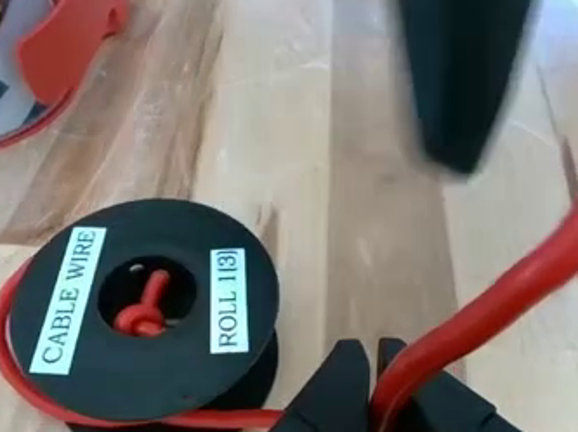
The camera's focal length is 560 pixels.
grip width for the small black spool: 67mm
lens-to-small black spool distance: 131mm
